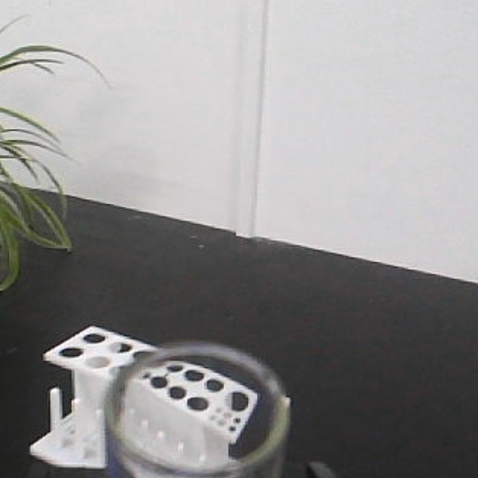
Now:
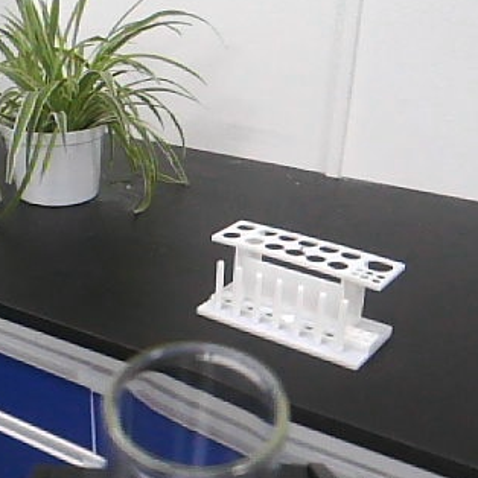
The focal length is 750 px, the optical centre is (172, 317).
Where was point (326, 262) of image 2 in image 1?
[185, 398]
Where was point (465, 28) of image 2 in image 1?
[386, 66]
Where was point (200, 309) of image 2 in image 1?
[34, 449]
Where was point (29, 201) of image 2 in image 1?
out of view
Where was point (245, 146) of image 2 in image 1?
[147, 198]
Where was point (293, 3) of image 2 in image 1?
[189, 35]
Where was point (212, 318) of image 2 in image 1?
[50, 463]
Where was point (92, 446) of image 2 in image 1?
out of view
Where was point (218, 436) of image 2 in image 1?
out of view
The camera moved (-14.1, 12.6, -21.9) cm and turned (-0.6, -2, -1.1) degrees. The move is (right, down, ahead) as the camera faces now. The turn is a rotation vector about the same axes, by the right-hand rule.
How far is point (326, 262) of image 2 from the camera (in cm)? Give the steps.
Same point in image 1: (185, 398)
Lens distortion: small
Corrected for the turn = (185, 398) rotated by (0.6, 2, 1.1) degrees = (210, 391)
Disparity in y = 391 - 262 = 129 px
Pixels from centre = 391 - 317 = 74 px
Depth = (focal length × move down - pixels from centre × move ahead) / disparity = (750 × 12.6 - 74 × (-21.9)) / 129 = (9450 - (-1620.6)) / 129 = 11070.6 / 129 = 85.8 cm
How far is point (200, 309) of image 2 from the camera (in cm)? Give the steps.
Same point in image 1: (34, 449)
Lens distortion: small
Corrected for the turn = (34, 449) rotated by (0.6, 2, 1.1) degrees = (59, 438)
Disparity in x = 59 - 200 = -141 px
Pixels from centre = 59 - 172 = -113 px
Depth = (focal length × move right - pixels from centre × move ahead) / disparity = (750 × (-14.1) - (-113) × (-21.9)) / (-141) = (-10575 - 2474.7) / (-141) = -13049.7 / (-141) = 92.6 cm
